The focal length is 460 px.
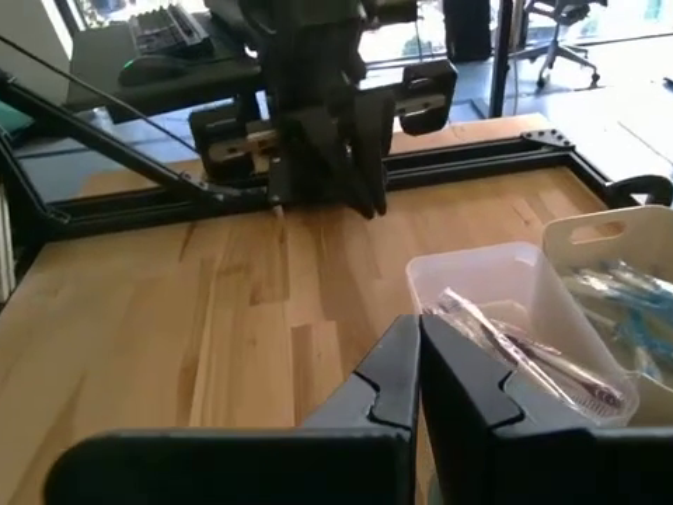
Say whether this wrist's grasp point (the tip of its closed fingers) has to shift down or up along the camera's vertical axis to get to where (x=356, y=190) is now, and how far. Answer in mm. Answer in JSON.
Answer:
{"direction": "up", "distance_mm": 56}

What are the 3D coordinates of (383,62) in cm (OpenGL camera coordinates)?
(33.0, 131.6, -310.5)

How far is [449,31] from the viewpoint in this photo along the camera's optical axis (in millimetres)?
3008

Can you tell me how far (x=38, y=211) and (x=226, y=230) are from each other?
228 millimetres

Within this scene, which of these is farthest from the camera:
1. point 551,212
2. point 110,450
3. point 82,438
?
point 551,212

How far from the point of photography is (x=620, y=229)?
42.0 centimetres

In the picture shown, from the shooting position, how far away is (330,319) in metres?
0.456

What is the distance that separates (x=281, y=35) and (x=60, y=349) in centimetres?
37.7

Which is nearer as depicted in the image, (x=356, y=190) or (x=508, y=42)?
(x=356, y=190)

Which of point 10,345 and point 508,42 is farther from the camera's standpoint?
point 508,42

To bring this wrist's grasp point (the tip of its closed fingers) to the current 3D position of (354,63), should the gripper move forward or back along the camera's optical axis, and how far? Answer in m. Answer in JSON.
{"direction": "forward", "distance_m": 0.190}

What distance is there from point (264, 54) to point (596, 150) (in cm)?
247.4

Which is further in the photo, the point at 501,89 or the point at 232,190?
the point at 501,89

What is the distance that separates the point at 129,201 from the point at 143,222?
0.161ft

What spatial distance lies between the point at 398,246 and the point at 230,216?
0.236m

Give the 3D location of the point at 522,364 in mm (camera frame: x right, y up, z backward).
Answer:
(135, -81, -317)

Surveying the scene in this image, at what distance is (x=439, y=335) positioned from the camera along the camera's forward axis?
8.9cm

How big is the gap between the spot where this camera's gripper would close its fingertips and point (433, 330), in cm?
1.6

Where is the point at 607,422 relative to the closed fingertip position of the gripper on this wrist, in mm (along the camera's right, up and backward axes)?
(150, -90, -161)

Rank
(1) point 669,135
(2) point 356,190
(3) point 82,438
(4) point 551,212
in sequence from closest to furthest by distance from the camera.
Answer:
(2) point 356,190
(3) point 82,438
(4) point 551,212
(1) point 669,135

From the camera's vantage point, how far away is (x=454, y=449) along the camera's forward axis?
7.3 cm

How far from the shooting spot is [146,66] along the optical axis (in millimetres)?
881

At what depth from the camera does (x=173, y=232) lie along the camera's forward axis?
0.607 metres

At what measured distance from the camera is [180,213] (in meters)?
0.618

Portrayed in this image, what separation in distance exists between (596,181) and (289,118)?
18.07 inches

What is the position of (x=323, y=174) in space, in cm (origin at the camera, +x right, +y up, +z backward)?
(-0.8, 5.2, -30.6)

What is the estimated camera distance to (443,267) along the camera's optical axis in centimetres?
41.4
